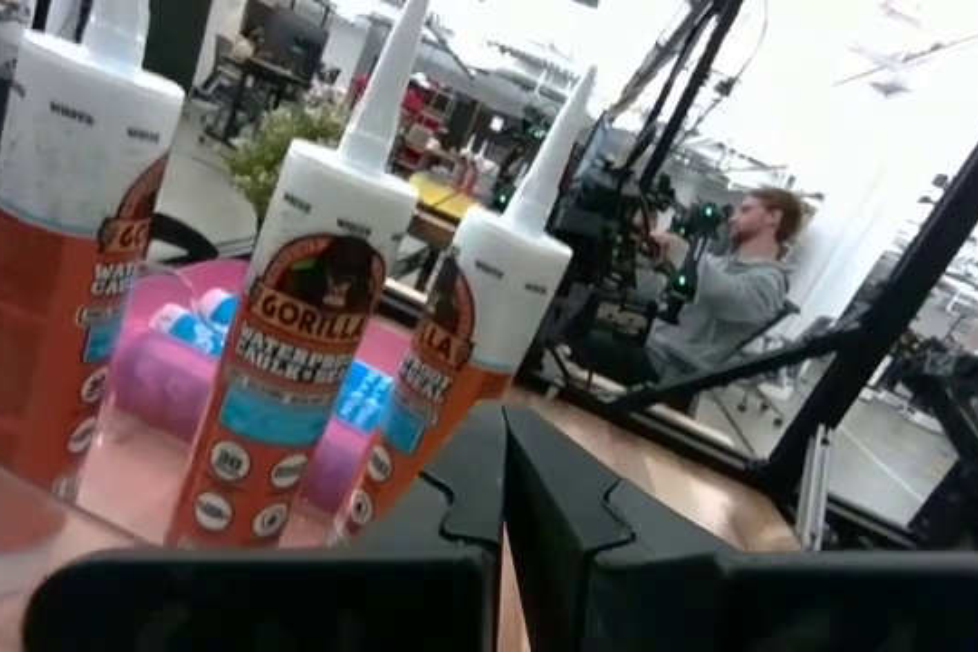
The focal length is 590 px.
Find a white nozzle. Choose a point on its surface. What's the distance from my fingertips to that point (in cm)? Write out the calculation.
Where the fingertips would meet: pixel (511, 433), depth ≈ 11.0 cm
White nozzle: pixel (531, 205), depth ≈ 22.8 cm
Forward = object depth − fingertip depth = 22.8 − 11.0 = 11.8 cm
Right of the fingertips ≈ 1.9 cm
Down from the fingertips ≈ -6.8 cm
Straight-line distance = √(forward² + right² + down²) = √(11.8² + 1.9² + (-6.8)²) = 13.8 cm
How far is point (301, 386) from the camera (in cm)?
21.3
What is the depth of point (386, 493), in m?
0.26
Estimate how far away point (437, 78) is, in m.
4.00
